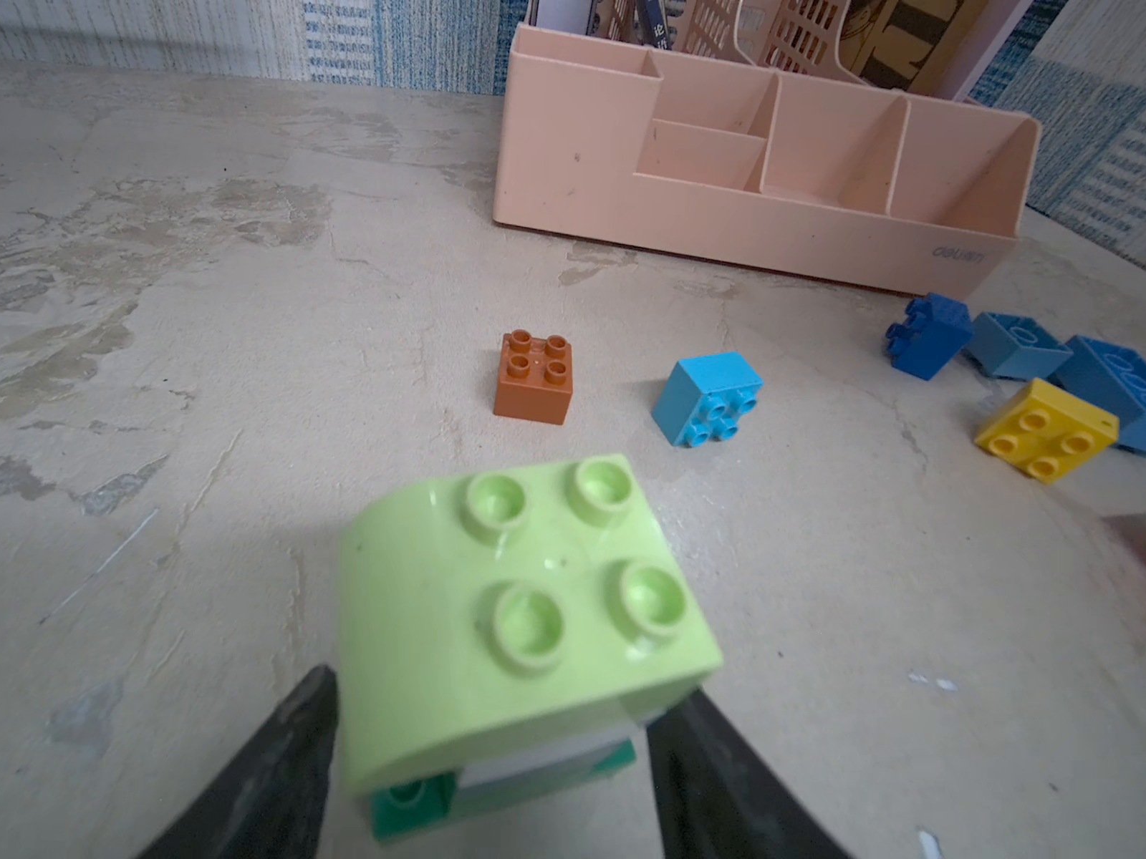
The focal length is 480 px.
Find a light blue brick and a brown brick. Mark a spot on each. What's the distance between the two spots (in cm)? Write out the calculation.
Light blue brick: pixel (706, 397), depth ≈ 18.6 cm
Brown brick: pixel (533, 377), depth ≈ 19.3 cm
Gap across the image ≈ 6.7 cm
Depth gap = 19.3 - 18.6 = 0.7 cm
Total distance = √(gap across the image² + depth gap²) = √(6.7² + 0.7²) = 6.7 cm
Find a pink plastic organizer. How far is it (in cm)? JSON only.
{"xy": [729, 222], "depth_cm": 28.6}
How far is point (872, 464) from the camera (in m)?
0.210
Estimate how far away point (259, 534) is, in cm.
15.6
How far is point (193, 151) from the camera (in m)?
0.330
